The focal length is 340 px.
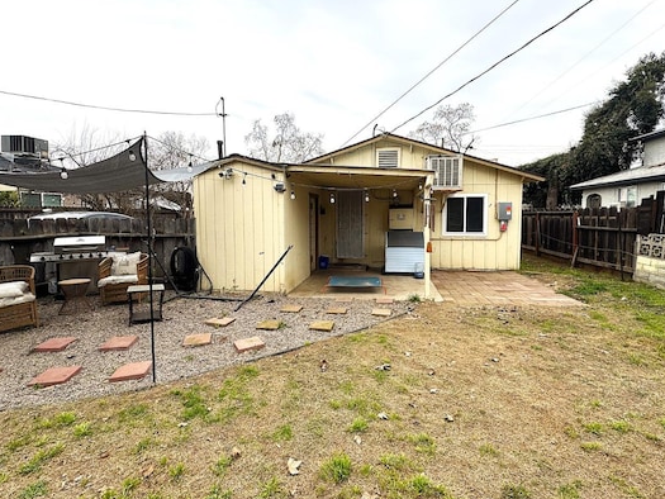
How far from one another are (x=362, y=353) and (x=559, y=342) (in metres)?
2.38

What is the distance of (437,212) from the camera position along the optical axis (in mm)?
9512

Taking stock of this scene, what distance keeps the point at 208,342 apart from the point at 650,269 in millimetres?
8660

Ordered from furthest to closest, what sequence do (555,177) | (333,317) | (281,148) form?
(281,148) > (555,177) > (333,317)

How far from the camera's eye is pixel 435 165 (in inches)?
347

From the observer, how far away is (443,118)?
22359 mm

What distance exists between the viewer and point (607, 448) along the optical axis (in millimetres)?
2214

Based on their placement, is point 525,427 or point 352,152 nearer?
point 525,427

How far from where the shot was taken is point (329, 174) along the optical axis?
6.24m

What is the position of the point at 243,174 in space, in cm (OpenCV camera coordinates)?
(-164, -142, 624)

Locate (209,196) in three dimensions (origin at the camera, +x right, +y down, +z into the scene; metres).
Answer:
(-2.36, -1.03, 6.50)

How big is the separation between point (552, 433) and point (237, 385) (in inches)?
97.1

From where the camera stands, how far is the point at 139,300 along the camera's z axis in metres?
6.10

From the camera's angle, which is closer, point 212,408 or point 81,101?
point 212,408

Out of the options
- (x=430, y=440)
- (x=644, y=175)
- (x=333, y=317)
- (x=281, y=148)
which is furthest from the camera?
(x=281, y=148)

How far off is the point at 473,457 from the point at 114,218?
294 inches

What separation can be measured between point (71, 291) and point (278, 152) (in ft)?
55.0

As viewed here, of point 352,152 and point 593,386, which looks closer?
point 593,386

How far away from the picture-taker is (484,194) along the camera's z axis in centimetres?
916

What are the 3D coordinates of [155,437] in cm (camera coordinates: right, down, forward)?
(-119, 126, 238)

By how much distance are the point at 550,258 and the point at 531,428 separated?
10.4m

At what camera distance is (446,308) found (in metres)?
5.57

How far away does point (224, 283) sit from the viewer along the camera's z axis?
6677 millimetres
